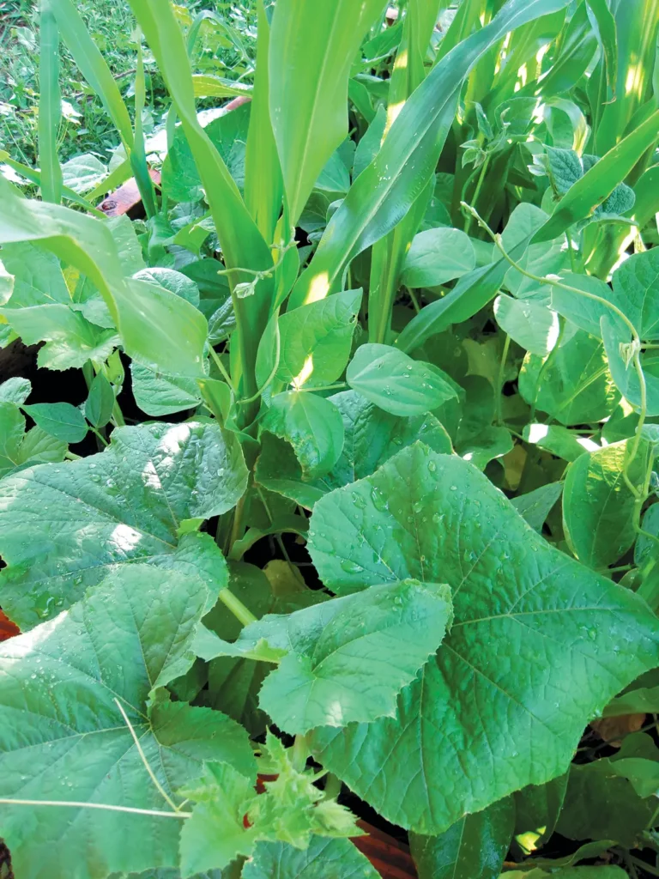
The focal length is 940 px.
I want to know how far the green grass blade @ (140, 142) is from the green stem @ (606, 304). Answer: 57.3 cm
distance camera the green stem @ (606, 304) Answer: 84.7 cm
